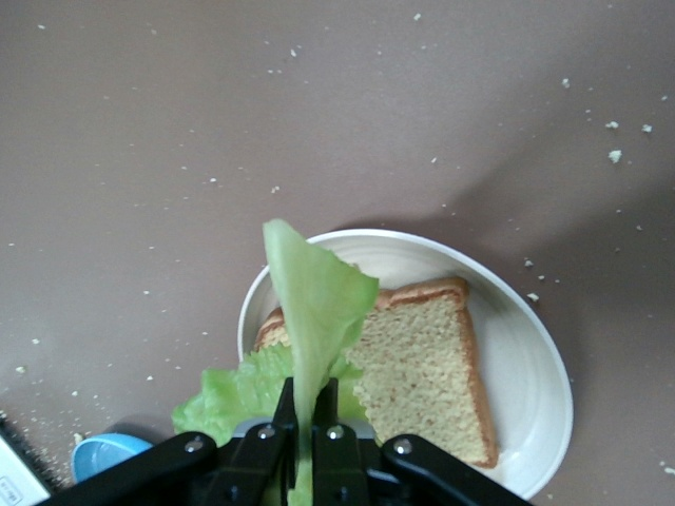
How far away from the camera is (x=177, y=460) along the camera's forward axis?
0.103 m

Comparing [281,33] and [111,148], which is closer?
[281,33]

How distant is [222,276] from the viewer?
297 millimetres

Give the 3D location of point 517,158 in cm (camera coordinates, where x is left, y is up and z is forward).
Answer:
(-8.4, 4.6, 19.4)

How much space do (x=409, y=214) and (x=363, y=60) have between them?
8.3cm

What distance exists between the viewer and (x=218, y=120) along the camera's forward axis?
25.2cm

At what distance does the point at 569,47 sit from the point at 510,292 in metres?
0.109

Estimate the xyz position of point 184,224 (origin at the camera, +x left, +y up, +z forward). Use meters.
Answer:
(0.113, 0.022, 0.294)

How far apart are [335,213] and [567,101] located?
129 millimetres

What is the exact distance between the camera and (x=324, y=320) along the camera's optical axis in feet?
0.467

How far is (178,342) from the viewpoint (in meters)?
0.343

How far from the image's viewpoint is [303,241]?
5.35 inches

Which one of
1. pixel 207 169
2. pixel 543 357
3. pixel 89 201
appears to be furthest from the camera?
pixel 89 201

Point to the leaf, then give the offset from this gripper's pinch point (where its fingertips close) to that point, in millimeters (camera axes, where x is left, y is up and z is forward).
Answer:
(311, 306), offset (-1, 42, -25)

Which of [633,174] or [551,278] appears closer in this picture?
[633,174]

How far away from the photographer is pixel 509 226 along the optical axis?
20.6 centimetres

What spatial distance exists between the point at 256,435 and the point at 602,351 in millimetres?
184

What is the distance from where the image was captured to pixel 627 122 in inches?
6.78
